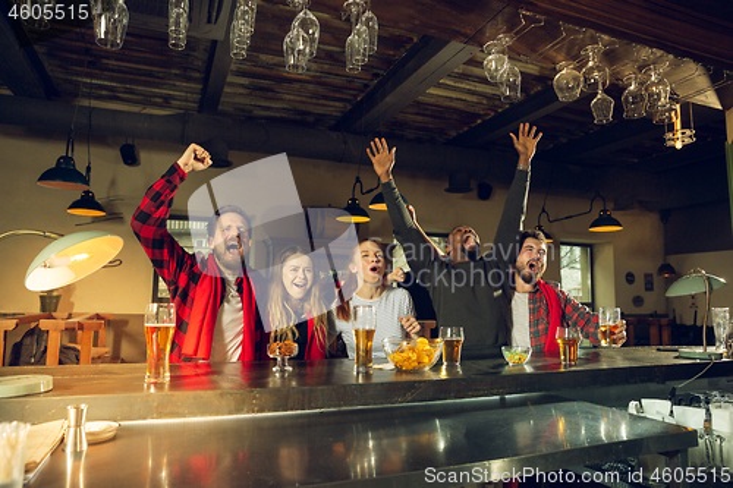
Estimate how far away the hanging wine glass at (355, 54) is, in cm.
164.2
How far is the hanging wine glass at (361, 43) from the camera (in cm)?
159.5
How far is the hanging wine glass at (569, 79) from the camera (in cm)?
193.4
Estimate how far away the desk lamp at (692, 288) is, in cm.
215.4
